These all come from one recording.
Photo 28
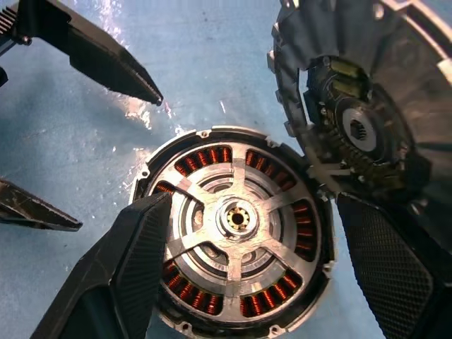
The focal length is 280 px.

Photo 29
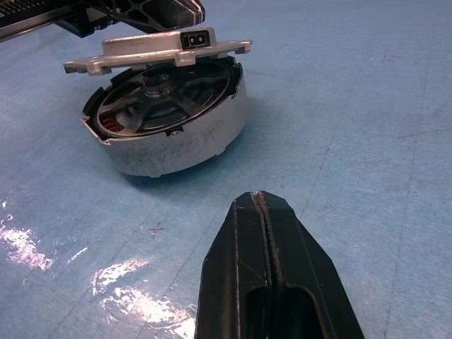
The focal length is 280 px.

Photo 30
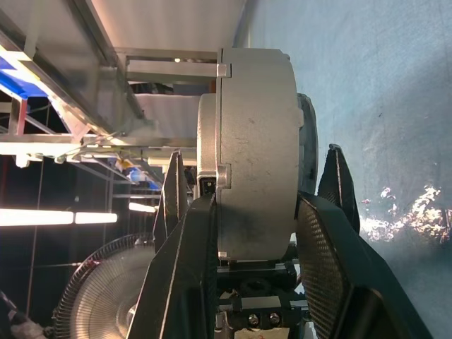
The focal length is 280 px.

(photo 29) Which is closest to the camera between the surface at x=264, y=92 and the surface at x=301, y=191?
Looks like the surface at x=301, y=191.

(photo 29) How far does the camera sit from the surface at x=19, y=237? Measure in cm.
Maybe 15.0 cm.

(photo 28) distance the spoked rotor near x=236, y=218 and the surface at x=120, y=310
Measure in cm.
Roughly 6.2 cm.

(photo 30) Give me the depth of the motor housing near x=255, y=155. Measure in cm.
Looks like 8.8 cm.

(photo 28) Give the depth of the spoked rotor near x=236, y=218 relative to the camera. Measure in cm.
Approximately 11.6 cm.

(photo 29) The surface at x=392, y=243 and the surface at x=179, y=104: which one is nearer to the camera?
The surface at x=392, y=243, I think.

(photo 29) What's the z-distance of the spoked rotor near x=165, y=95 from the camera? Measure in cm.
The depth is 15.3 cm.

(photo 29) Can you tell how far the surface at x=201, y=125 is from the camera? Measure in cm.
The surface at x=201, y=125 sits about 13.5 cm away.

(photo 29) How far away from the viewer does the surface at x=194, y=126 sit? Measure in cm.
That's 13.4 cm.

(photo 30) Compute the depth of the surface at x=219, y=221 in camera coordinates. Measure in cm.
I'd estimate 9.1 cm.

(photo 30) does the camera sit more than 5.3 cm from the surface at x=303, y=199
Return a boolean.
true

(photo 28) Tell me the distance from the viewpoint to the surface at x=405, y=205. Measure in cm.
Around 7.7 cm.

